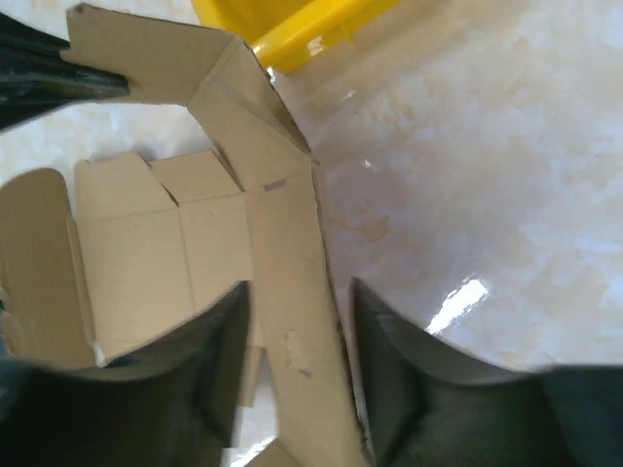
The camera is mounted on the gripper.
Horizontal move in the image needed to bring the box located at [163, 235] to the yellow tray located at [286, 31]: right.
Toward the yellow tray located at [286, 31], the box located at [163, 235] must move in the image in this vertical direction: up.
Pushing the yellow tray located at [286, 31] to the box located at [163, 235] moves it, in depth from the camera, farther
